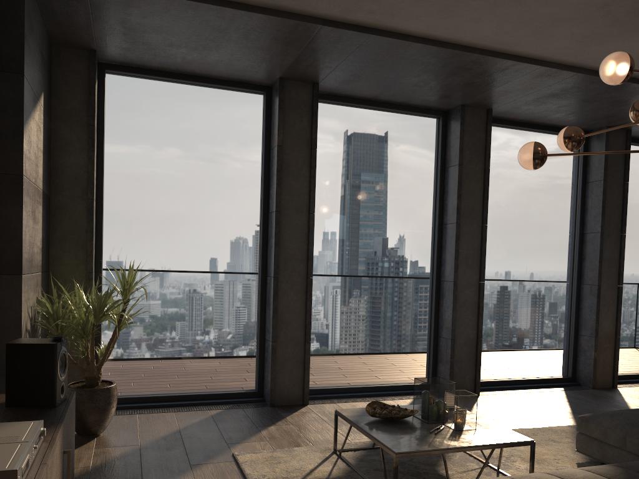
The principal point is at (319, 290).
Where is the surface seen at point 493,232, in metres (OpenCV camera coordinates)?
(1.94, -0.64, 6.16)

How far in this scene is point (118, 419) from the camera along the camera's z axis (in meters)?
4.54

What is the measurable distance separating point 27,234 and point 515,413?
430 centimetres

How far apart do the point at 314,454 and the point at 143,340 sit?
2.08 metres

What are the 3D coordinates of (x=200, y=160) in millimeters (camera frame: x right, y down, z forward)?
(-1094, -1192, 5072)

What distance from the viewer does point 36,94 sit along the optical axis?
3721 mm

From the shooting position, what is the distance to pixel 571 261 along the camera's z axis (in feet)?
21.5

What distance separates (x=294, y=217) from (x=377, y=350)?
5.54 feet

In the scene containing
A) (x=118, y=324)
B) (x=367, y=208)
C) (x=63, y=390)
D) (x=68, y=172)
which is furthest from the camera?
(x=367, y=208)

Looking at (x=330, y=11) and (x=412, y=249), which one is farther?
(x=412, y=249)

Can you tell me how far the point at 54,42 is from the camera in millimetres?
4340

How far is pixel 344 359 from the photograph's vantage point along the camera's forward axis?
5644 millimetres

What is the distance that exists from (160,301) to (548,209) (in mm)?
4459

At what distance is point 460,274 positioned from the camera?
18.8ft

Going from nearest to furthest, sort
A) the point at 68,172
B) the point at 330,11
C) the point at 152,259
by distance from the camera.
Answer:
the point at 330,11 < the point at 68,172 < the point at 152,259

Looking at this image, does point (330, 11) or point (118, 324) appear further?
point (118, 324)

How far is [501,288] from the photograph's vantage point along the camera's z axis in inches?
245

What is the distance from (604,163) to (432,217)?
2170mm

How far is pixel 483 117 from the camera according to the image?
573cm

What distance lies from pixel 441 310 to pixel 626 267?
107 inches

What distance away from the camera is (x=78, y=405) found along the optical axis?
3941 mm

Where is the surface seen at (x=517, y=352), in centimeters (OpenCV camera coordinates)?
(228, 72, 635)

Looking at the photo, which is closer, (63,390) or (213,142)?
(63,390)
